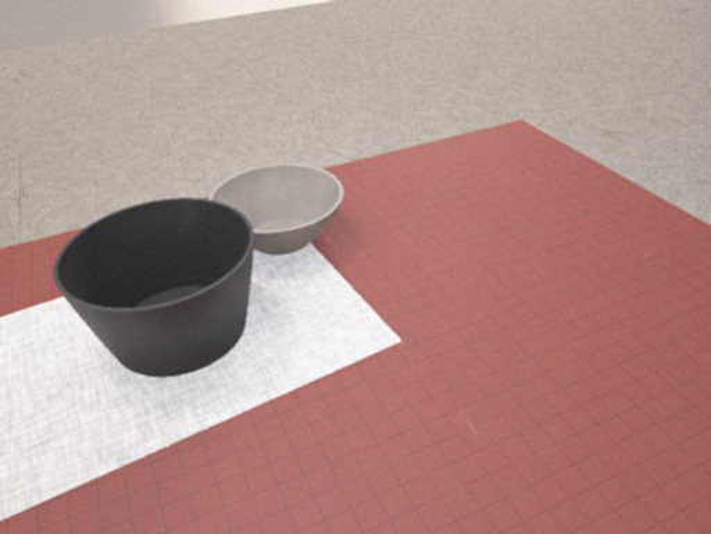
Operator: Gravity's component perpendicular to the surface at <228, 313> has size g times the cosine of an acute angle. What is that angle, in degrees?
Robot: 77 degrees.
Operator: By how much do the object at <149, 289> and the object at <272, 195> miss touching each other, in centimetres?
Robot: 2 cm.
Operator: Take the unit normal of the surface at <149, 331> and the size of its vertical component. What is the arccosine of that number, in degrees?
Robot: 78 degrees.
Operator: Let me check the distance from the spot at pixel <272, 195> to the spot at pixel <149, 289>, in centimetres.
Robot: 20 cm.
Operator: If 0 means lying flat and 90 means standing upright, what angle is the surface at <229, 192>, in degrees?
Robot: 62 degrees.
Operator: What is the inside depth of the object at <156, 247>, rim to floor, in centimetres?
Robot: 9 cm.
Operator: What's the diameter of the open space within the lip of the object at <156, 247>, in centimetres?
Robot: 17 cm.
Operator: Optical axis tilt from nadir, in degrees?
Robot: 53 degrees.
